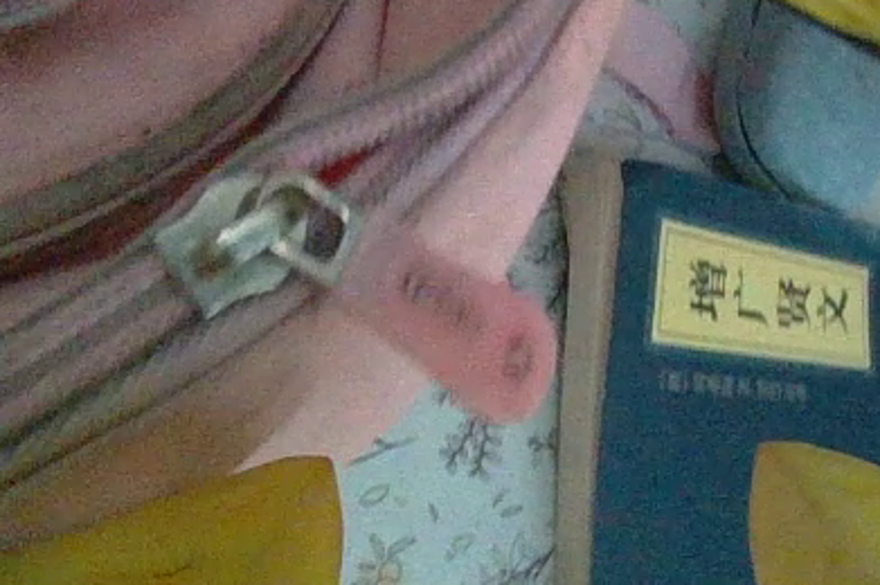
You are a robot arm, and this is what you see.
Is the navy blue book seen at column 739, row 318 on the left or right of the gripper as seen in the photo?
(A) left
(B) right
B
how far ahead of the gripper tips is the navy blue book seen at column 739, row 318 along its axis
(A) 67 millimetres
(B) 122 millimetres
(C) 220 millimetres
(D) 37 millimetres
B
